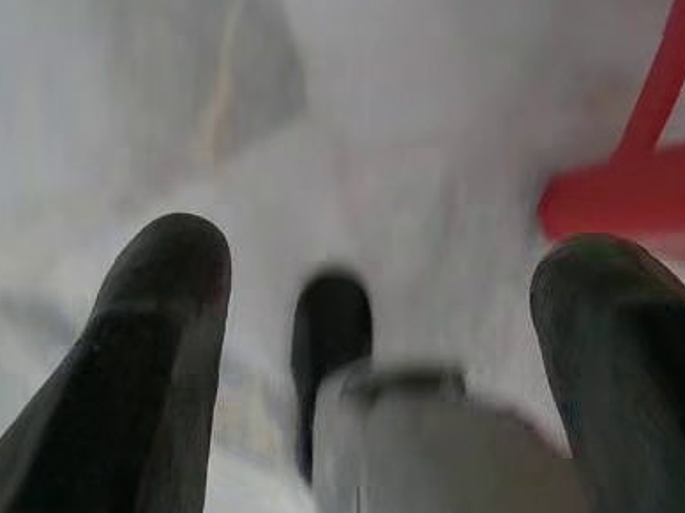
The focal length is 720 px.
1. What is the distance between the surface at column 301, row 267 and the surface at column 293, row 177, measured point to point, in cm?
Approximately 7.9 cm
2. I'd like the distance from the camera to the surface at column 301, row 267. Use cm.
Approximately 62.8 cm
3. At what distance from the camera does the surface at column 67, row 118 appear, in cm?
Approximately 60.4 cm
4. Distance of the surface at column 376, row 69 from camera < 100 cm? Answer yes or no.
Yes
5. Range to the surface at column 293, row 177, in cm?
Approximately 62.4 cm
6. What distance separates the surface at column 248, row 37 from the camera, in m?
Approximately 0.613 m
